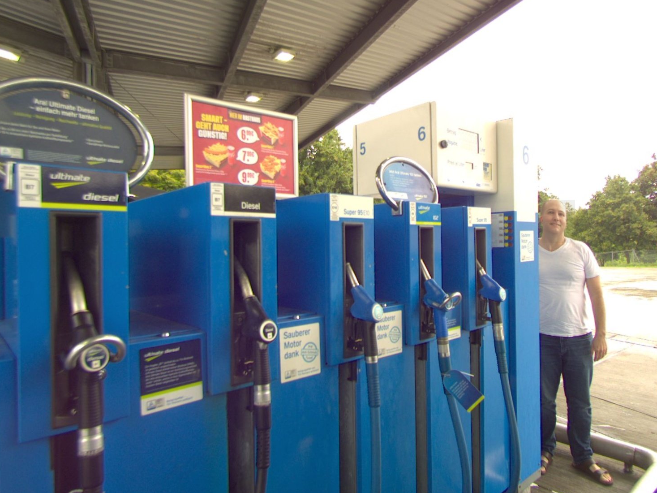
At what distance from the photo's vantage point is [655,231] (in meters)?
46.2

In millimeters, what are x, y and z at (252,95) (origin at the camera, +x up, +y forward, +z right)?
(493, 1515, -259)

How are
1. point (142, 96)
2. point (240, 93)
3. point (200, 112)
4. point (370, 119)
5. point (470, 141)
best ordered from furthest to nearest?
point (370, 119) → point (470, 141) → point (200, 112) → point (240, 93) → point (142, 96)

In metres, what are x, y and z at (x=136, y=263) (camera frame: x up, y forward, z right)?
(-0.08, 2.22, -0.95)

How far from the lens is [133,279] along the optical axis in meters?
2.28

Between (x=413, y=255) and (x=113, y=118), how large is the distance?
147 cm

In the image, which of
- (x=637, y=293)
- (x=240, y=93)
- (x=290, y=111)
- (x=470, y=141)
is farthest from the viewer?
(x=637, y=293)

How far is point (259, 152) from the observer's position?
1478 mm

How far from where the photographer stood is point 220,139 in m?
1.34

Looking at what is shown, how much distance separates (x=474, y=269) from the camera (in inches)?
94.1

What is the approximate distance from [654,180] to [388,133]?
2471 inches

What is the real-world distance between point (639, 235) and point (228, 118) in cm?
5885

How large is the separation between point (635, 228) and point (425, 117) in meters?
57.1

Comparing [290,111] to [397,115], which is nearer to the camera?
[290,111]

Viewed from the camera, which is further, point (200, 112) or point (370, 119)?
point (370, 119)

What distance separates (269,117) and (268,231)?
389 millimetres

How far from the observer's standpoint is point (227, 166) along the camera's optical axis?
1569 mm

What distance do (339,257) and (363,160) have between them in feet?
1.85

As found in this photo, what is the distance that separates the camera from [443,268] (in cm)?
2876

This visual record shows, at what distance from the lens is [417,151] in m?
1.94

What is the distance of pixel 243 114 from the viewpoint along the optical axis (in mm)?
1390

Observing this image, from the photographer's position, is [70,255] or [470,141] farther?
[470,141]

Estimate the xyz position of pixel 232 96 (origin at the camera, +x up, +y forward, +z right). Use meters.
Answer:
(0.48, 1.50, -0.32)
